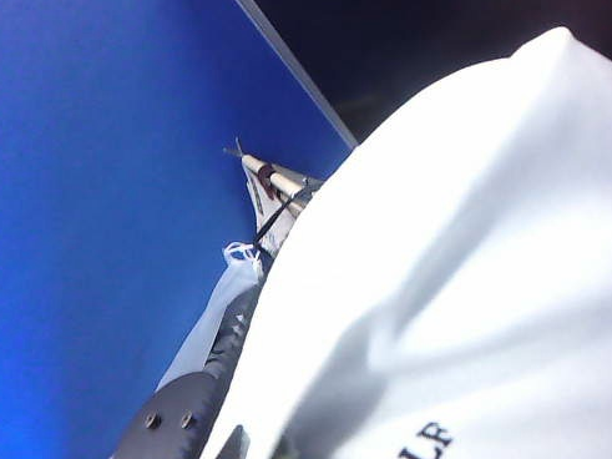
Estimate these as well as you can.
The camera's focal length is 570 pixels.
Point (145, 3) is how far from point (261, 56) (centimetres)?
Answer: The actual distance between point (261, 56) and point (145, 3) is close to 15.6 centimetres.
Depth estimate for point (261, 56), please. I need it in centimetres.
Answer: In camera coordinates, point (261, 56) has a depth of 71.0 centimetres.
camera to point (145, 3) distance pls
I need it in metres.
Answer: Point (145, 3) appears at a camera distance of 0.614 metres.
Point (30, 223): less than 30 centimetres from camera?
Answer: Nope
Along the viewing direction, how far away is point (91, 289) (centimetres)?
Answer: The depth of point (91, 289) is 61.5 centimetres.
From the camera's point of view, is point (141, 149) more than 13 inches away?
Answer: Yep
